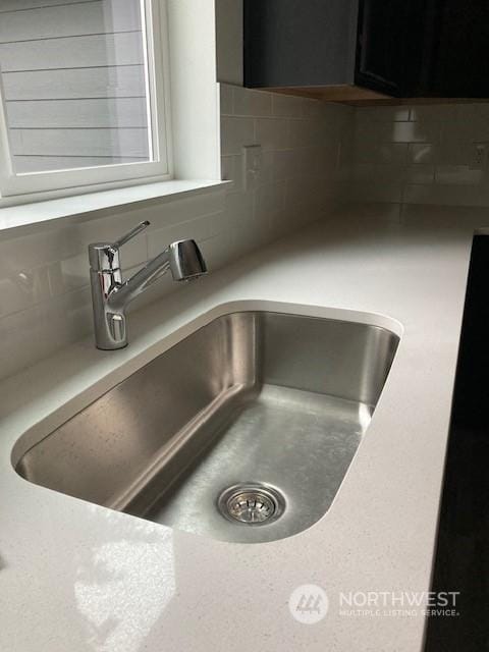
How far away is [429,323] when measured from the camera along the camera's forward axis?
1.04 meters

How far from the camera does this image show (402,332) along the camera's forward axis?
1007 millimetres

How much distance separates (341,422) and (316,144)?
132 cm

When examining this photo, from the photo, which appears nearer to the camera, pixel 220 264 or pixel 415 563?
pixel 415 563

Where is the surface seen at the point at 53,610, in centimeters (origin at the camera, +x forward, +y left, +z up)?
(43, 15, -22)

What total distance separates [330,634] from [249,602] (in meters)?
0.07

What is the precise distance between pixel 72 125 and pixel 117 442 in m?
0.75

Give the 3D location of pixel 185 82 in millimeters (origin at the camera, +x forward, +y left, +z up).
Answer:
(1360, 144, 599)

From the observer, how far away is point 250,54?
4.72 feet

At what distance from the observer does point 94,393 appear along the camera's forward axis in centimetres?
82

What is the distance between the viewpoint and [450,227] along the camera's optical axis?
6.59 ft

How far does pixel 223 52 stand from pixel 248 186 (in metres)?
0.35

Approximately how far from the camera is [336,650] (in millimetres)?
396

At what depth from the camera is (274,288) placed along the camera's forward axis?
1267mm

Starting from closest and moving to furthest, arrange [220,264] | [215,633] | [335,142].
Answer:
1. [215,633]
2. [220,264]
3. [335,142]

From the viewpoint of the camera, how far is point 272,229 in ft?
5.82

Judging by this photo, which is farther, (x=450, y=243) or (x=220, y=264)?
(x=450, y=243)

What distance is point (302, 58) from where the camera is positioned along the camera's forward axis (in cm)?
138

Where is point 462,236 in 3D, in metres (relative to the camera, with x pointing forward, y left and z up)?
(1.86, -0.73, 0.30)

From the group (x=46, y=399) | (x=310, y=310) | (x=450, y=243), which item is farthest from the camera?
(x=450, y=243)

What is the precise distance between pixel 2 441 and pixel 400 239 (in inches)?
57.9

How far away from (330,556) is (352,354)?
699 mm

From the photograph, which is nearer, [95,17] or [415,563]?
[415,563]
